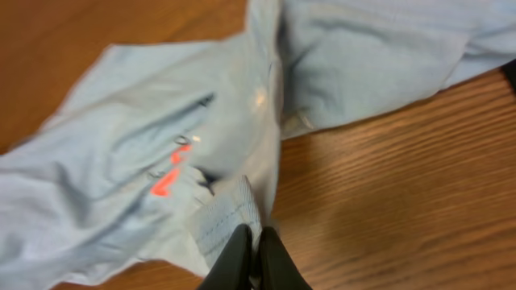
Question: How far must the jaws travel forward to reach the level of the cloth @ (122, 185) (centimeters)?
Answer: 17.3

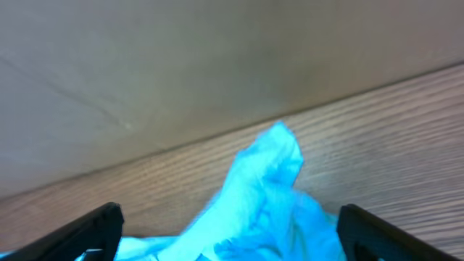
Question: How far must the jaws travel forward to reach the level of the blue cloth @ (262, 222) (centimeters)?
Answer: 12.5

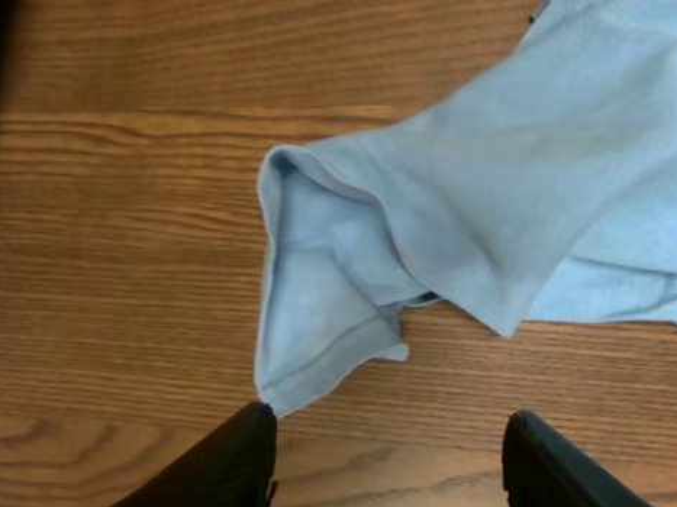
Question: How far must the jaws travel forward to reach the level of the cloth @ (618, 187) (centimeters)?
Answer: 10.5

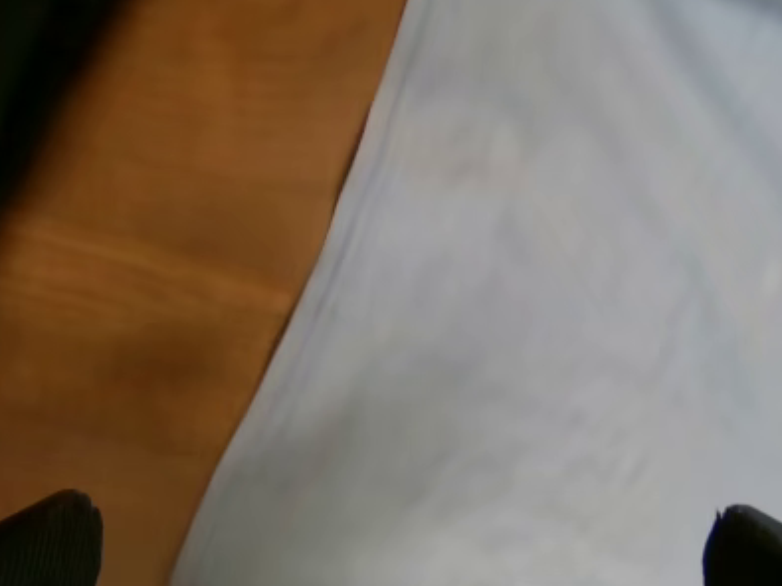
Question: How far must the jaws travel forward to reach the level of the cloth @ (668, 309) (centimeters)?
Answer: 19.1

